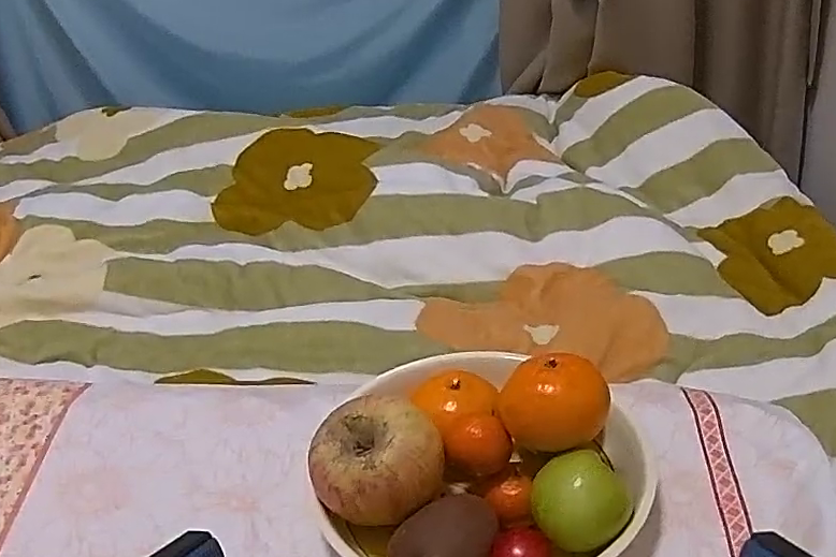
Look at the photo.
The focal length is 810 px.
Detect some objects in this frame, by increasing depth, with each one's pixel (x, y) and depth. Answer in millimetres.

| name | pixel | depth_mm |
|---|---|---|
| green apple | [579, 501] | 399 |
| orange tangerine | [556, 401] | 417 |
| orange tangerine | [447, 398] | 469 |

